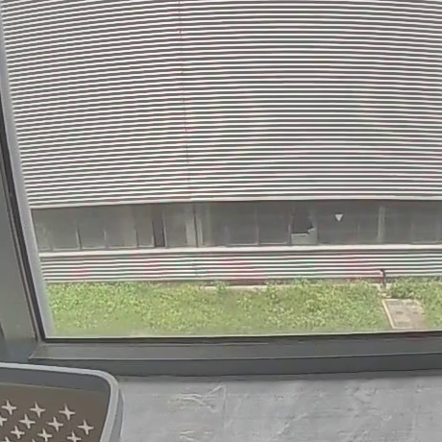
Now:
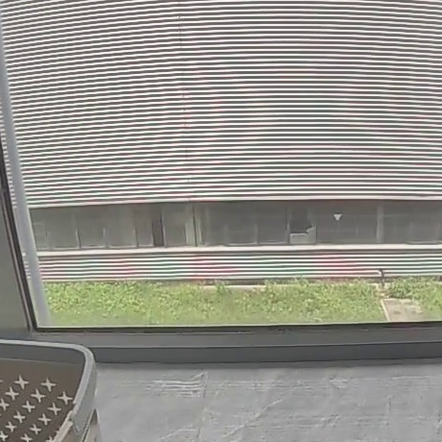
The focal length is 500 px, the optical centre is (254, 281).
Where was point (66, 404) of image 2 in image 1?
[88, 436]
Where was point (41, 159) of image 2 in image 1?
[45, 160]
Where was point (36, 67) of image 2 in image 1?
[36, 67]
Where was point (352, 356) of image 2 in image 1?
[374, 367]
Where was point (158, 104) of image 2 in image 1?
[173, 105]
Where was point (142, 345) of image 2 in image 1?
[156, 357]
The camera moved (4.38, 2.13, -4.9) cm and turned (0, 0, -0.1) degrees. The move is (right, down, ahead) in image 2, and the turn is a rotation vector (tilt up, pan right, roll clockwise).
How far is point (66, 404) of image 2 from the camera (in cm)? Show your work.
Same point in image 1: (88, 436)
Lens distortion: too large to triangulate
Depth by eye ~ 62.7 cm
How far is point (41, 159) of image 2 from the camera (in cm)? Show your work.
Same point in image 1: (45, 160)
Lens distortion: too large to triangulate
Depth by eye ~ 107.3 cm
